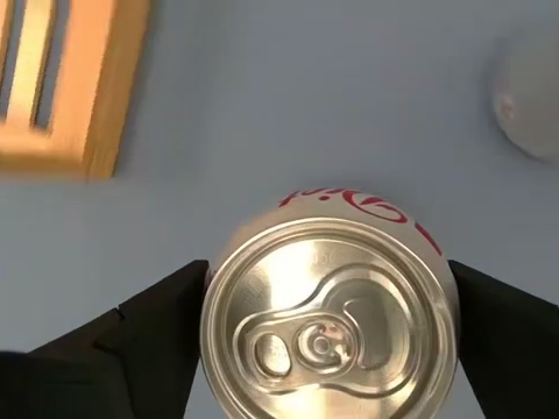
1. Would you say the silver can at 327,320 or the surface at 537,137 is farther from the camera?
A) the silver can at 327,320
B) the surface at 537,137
B) the surface at 537,137
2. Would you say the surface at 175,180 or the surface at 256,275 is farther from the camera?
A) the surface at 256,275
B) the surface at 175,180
B) the surface at 175,180
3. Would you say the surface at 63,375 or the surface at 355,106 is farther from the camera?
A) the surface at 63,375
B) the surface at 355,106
B) the surface at 355,106
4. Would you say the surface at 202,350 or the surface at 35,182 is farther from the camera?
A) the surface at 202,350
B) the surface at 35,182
B) the surface at 35,182
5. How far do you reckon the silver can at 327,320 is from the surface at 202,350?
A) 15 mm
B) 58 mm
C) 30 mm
C) 30 mm
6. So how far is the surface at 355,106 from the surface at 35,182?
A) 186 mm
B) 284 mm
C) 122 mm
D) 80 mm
A) 186 mm
